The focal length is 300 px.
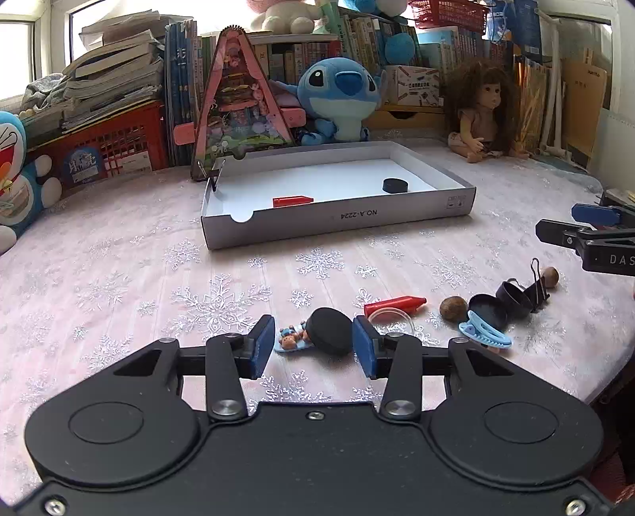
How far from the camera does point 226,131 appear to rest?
441 millimetres

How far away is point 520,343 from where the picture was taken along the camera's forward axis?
0.166 metres

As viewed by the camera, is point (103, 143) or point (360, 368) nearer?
point (360, 368)

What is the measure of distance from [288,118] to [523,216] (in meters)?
0.403

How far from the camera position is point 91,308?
20.0 cm

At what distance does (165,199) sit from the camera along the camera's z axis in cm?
38.4

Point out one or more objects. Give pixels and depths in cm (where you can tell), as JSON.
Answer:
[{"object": "blue hair clip", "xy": [485, 336], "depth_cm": 16.5}, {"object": "black binder clip", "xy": [538, 284], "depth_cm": 19.3}, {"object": "black puck", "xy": [397, 185]}, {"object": "black round cap", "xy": [330, 330], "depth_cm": 16.8}, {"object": "brown nut", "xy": [453, 309], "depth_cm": 18.5}, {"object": "small blue figure clip", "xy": [292, 338], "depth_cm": 17.0}]

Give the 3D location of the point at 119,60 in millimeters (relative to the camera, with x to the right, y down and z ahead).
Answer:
(-346, -334, 354)

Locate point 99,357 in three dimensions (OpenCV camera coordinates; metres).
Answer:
(-0.153, 0.076, 0.159)

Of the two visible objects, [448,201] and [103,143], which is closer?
[448,201]

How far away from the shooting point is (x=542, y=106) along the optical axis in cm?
60.7

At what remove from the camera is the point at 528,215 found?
33.0cm

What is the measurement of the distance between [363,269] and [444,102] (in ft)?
1.796

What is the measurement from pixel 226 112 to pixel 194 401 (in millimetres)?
426

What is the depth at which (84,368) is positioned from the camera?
14.8 cm

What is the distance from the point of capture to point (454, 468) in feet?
0.129

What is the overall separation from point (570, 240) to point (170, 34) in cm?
64.2

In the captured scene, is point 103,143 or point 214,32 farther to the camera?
point 214,32
